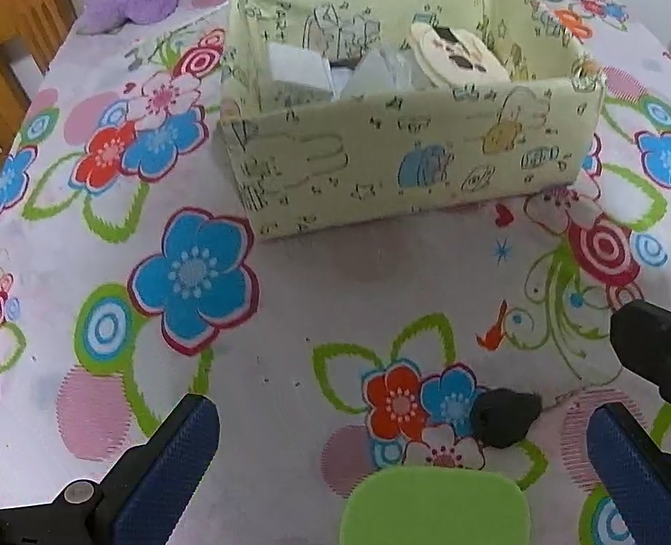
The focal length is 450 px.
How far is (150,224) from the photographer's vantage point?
0.28 meters

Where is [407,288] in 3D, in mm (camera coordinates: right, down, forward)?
(40, 9, 245)

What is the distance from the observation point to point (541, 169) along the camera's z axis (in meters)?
0.24

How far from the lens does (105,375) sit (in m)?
0.23

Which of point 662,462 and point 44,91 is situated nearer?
point 662,462

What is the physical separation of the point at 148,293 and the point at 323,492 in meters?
0.15

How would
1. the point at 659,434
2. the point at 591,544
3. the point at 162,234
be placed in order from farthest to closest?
the point at 162,234
the point at 659,434
the point at 591,544

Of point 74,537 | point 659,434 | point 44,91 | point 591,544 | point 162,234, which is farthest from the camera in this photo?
point 44,91

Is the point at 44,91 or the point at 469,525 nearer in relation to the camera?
the point at 469,525

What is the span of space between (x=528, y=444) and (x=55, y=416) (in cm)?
27.2

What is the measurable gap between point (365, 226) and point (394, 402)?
105mm

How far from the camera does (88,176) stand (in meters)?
0.31

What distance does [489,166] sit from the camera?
229 mm

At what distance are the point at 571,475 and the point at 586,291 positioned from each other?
110mm

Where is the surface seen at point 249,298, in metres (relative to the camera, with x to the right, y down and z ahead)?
(-0.049, 0.015, 0.249)

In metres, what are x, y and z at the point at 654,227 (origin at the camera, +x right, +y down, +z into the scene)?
(0.221, -0.032, 0.251)

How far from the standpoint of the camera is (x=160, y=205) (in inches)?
11.19

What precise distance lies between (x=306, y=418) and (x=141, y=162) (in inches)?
8.73

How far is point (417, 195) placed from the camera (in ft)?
0.80

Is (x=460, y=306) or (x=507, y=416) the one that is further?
(x=460, y=306)

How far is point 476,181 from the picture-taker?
0.787ft

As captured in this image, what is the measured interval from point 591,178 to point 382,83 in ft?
0.53

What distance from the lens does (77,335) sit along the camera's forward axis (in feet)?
0.81
